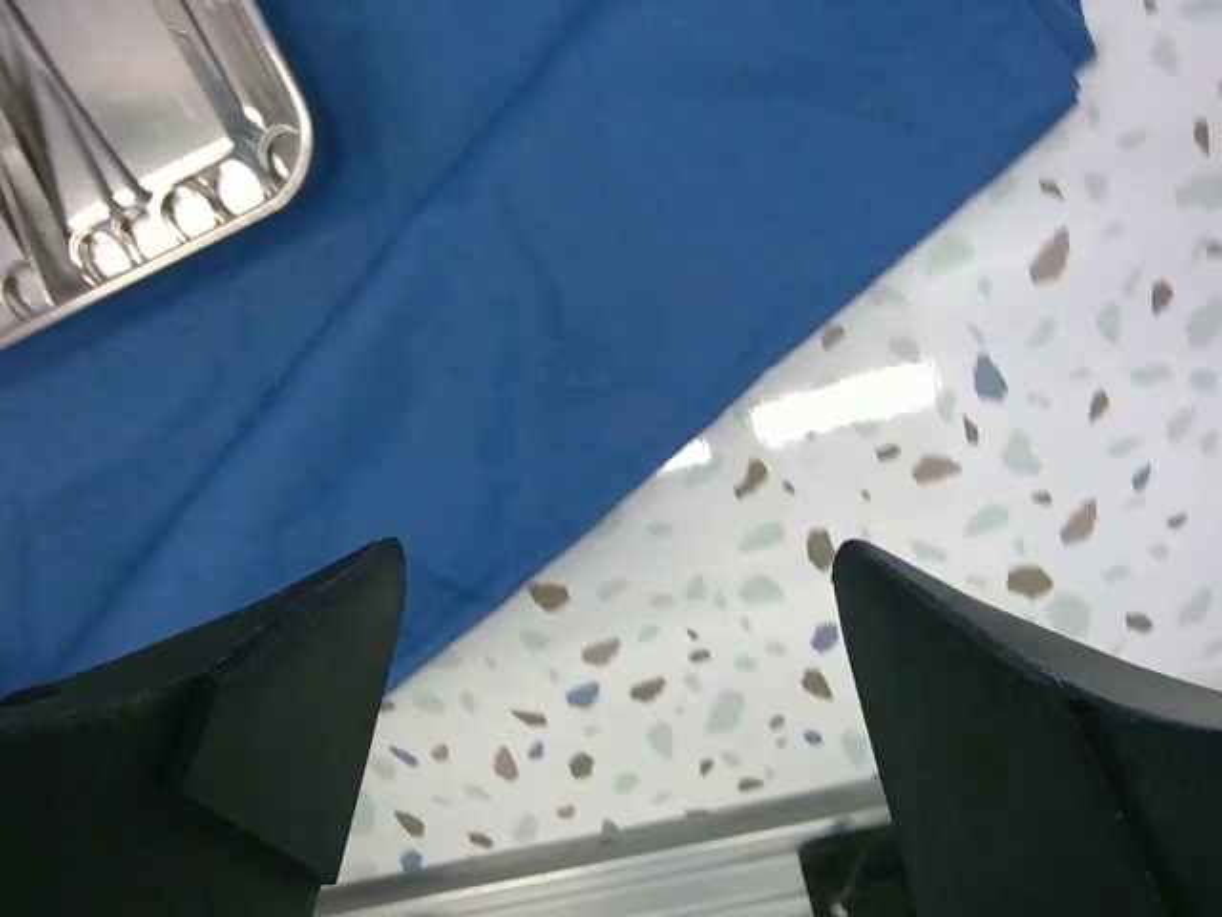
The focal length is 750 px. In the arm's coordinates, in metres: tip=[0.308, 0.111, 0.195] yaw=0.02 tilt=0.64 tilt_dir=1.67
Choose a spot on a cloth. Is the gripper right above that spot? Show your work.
Cloth: at (575, 214)
Spot straight below the gripper: (647, 411)
Offset right in the image ≈ -0.029 m
Offset up in the image ≈ 0.081 m
Image right, in the arm's axes = (cos(yaw), sin(yaw)) = (cos(0.02), sin(0.02)) = (1.000, 0.020)
Image up, in the arm's axes = (-sin(yaw), cos(yaw)) = (-0.020, 1.000)
Move = offset right × image right + offset up × image up = -0.029 × (1.000, 0.020) + 0.081 × (-0.020, 1.000) = (-0.031, 0.080) m
Goal = tip + move = (0.308, 0.111) + (-0.031, 0.080) = (0.277, 0.191) m
Distance to move = √((-0.031)² + 0.080²) = 0.086 m
Lined up (within 0.02 m)? 0.086 ≥ 0.02, so no
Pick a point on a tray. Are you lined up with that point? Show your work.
Tray: at (155, 119)
Spot straight below the gripper: (647, 411)
Offset right in the image ≈ -0.197 m
Offset up in the image ≈ 0.118 m
Image right, in the arm's axes = (cos(yaw), sin(yaw)) = (cos(0.02), sin(0.02)) = (1.000, 0.020)
Image up, in the arm's axes = (-sin(yaw), cos(yaw)) = (-0.020, 1.000)
Move = offset right × image right + offset up × image up = -0.197 × (1.000, 0.020) + 0.118 × (-0.020, 1.000) = (-0.199, 0.114) m
Goal = tip + move = (0.308, 0.111) + (-0.199, 0.114) = (0.109, 0.225) m
Distance to move = √((-0.199)² + 0.114²) = 0.229 m
Lined up (within 0.02 m)? 0.229 ≥ 0.02, so no
